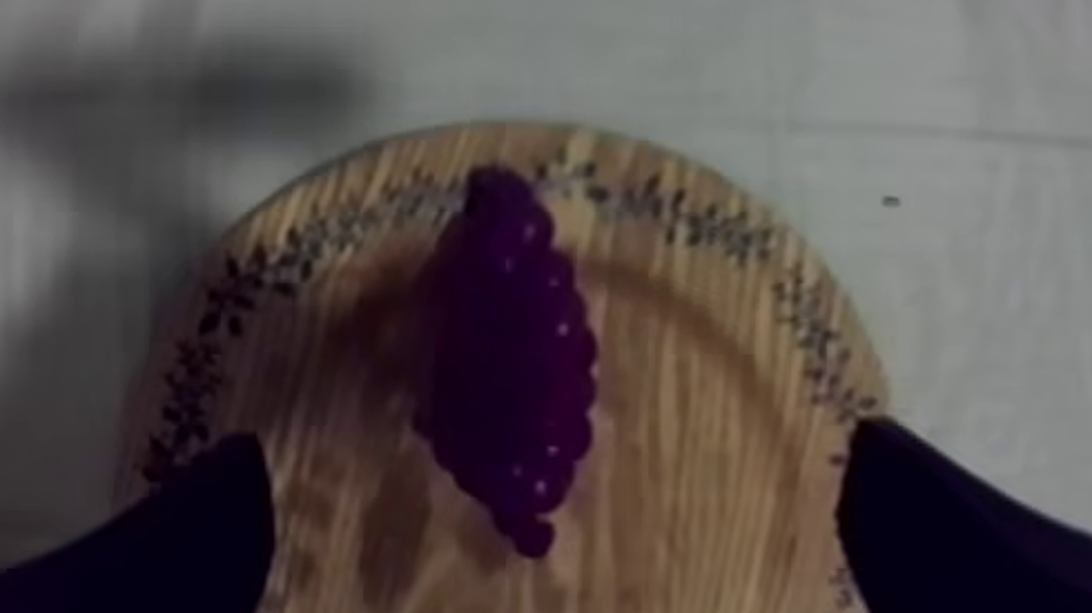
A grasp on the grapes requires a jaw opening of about 0.071m.
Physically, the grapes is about 0.143m in length.
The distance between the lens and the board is 0.362m.
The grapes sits 0.343m from the camera.
